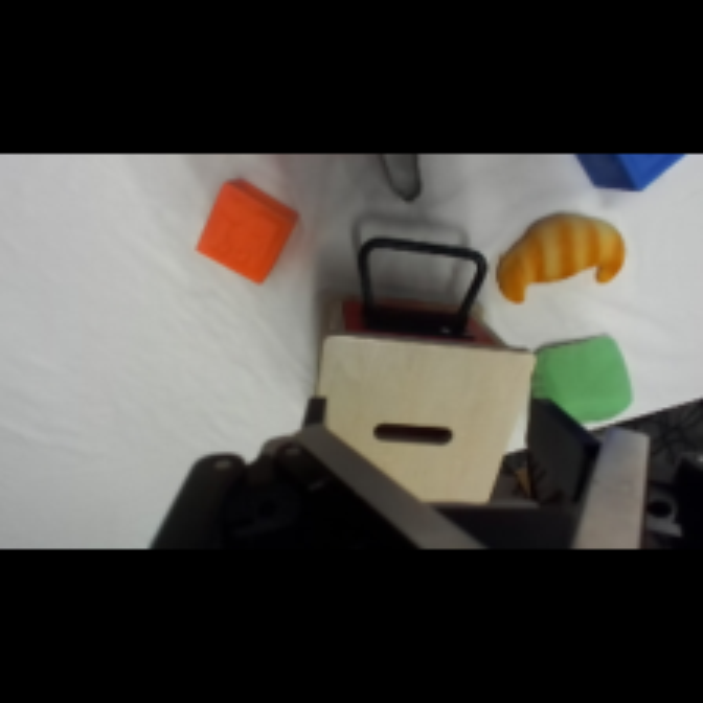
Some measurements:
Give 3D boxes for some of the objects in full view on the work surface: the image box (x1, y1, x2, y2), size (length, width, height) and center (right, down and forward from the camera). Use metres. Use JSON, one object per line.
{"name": "croissant", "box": [499, 213, 625, 304], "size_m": [0.104, 0.070, 0.026], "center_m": [0.187, -0.086, 0.341]}

